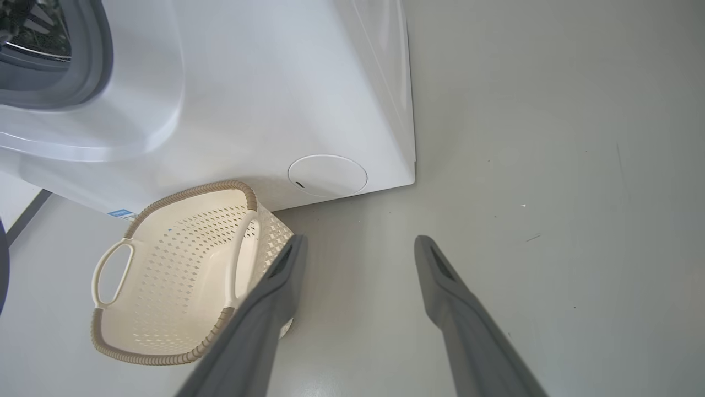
* **the blue label camera distance:** 48.4 centimeters
* **the white washing machine located at [247, 83] depth estimate:** 22.7 centimeters
